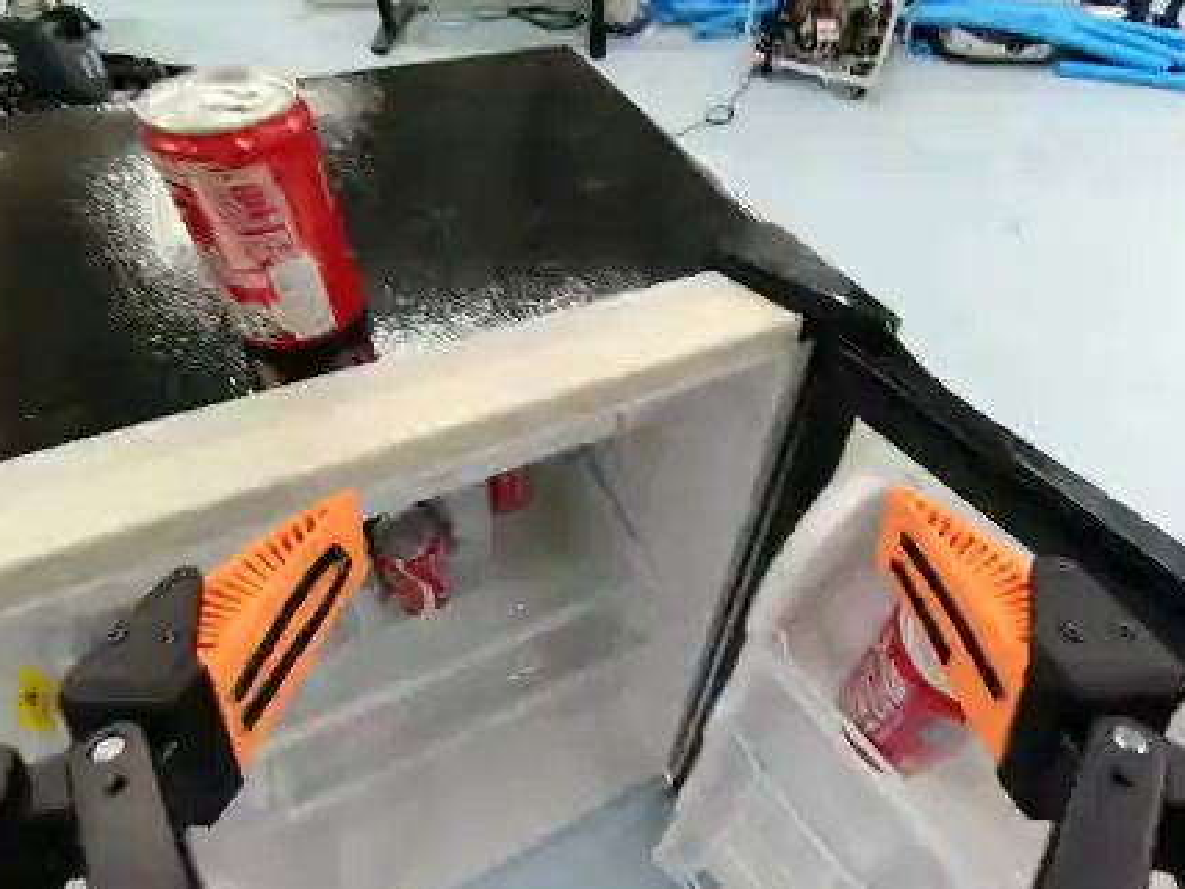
What is the length of the red can at [264, 222] at its widest or tallest, whichever is longer? A rough figure will do. Don't use digits. Eleven centimetres
